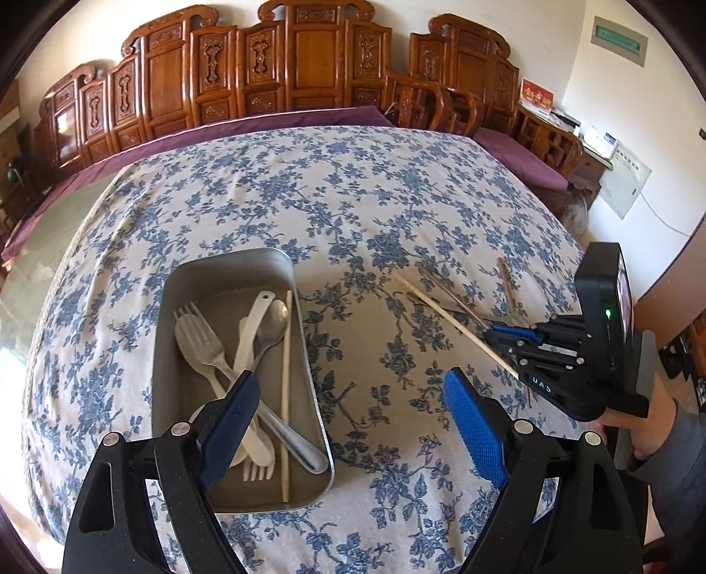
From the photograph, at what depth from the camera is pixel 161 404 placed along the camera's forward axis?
152 millimetres

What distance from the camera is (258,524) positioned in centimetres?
14.6

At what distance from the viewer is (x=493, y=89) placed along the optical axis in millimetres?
1014

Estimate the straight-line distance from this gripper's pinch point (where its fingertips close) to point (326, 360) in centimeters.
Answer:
11.0

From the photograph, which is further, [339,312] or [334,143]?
[334,143]

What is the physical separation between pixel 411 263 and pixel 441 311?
7.4 cm

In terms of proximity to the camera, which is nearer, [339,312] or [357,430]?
[357,430]

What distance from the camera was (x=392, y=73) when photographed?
897mm

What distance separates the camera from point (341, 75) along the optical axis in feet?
3.00

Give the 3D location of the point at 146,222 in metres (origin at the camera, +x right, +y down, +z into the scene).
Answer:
(-0.331, -0.125, 0.331)

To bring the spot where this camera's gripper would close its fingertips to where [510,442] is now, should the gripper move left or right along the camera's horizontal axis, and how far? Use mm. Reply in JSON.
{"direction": "right", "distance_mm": 50}

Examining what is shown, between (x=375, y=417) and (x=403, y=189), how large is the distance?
1.146 feet

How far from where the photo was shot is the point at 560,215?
1.03 meters

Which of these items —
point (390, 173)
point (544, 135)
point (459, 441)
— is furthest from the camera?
point (544, 135)

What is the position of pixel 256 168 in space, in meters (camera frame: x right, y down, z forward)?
(-0.171, -0.235, 0.422)

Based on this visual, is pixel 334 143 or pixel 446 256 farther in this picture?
pixel 334 143

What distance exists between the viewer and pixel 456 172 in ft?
1.59

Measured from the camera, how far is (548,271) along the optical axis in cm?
33.8

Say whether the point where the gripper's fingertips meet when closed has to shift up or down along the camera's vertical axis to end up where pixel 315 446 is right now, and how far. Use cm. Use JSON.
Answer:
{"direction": "down", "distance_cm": 8.0}

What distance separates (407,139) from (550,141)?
1040 millimetres

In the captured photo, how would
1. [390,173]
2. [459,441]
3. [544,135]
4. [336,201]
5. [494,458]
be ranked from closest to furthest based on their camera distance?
[494,458], [459,441], [336,201], [390,173], [544,135]

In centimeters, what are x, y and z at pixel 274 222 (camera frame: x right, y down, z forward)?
(-10.3, -10.3, 33.8)

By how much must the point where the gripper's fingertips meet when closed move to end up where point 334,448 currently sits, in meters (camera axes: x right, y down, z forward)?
(-0.014, 0.082, 0.061)

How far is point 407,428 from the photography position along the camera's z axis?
0.673 feet

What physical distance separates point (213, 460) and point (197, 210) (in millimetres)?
389

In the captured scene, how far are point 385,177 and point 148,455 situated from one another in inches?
18.63

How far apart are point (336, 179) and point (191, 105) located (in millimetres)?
1074
